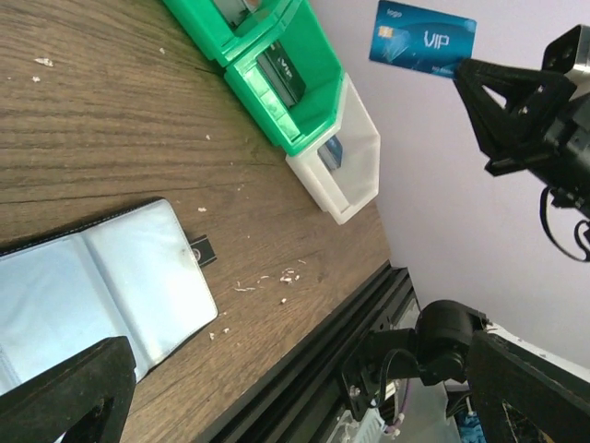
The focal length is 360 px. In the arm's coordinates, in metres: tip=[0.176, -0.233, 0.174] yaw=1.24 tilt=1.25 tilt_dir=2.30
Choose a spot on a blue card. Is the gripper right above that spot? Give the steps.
Blue card: pixel (425, 41)
Going straight down, the gripper lands at: (22, 394)
Offset right in the picture: about 0.122 m
Offset up in the picture: about 0.260 m
Picture right, in the arm's axes = (cos(yaw), sin(yaw)) = (cos(1.24), sin(1.24)) = (0.325, 0.946)
Picture up, in the arm's axes = (-sin(yaw), cos(yaw)) = (-0.946, 0.325)
Move = offset right * picture right + offset up * picture up = 0.122 * (0.325, 0.946) + 0.260 * (-0.946, 0.325) = (-0.206, 0.200) m
New position = tip + move = (0.176, -0.233) + (-0.206, 0.200) = (-0.030, -0.033) m
Distance to move = sqrt((-0.206)^2 + 0.200^2) = 0.287 m
Lined up (within 0.02 m)? 0.287 >= 0.02, so no
